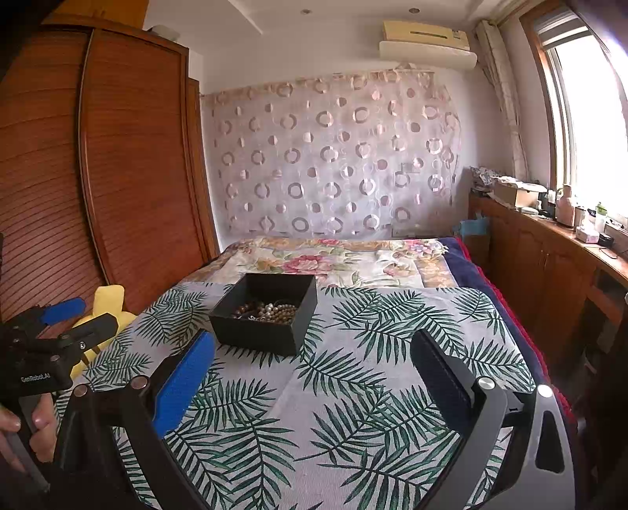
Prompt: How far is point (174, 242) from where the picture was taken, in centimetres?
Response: 115 cm

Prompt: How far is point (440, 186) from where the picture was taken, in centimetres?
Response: 183 cm

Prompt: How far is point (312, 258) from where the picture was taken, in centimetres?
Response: 133 cm

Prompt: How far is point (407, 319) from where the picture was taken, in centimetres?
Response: 35 cm

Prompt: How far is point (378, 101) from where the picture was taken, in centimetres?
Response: 165 cm

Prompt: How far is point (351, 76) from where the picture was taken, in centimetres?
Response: 160 cm

